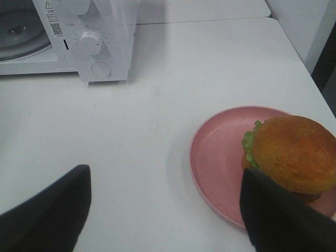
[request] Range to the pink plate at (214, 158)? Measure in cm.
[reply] 40.0 cm
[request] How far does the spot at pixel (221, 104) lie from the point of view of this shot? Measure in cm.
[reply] 47.5 cm
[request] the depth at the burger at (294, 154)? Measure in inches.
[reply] 11.6 in
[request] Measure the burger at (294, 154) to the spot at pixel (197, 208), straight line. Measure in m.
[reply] 0.144 m
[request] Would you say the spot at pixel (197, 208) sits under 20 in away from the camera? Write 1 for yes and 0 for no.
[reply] 1
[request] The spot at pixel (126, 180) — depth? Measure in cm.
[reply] 39.0 cm
